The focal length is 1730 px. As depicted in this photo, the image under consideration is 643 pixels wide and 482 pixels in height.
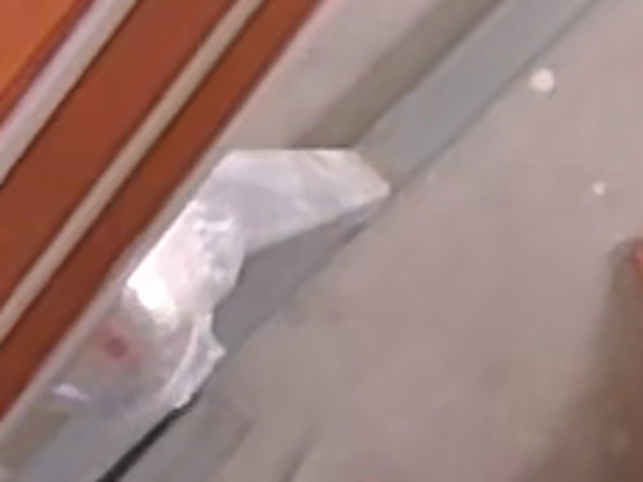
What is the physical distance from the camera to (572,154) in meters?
1.293

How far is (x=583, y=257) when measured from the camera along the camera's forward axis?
1299 mm

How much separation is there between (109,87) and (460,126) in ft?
3.229

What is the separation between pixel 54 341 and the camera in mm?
367

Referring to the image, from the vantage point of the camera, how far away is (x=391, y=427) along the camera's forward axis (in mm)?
1335

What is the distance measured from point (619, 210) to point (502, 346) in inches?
5.32

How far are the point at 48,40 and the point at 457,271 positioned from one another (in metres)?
1.035

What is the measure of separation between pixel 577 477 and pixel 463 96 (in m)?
0.297

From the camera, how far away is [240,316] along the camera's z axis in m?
1.326

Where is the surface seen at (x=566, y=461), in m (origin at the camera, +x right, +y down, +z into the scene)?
(0.183, 0.164, 1.311)

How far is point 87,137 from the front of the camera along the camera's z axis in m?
0.323

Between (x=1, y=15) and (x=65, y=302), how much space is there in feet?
0.300

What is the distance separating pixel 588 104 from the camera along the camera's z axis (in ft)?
4.221

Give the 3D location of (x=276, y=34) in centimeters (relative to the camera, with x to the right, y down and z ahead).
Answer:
(-0.9, -4.2, 35.1)

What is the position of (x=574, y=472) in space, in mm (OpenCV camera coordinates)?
(189, 172, 1311)

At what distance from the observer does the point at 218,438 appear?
134.5 cm

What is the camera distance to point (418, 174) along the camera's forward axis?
1.303 metres
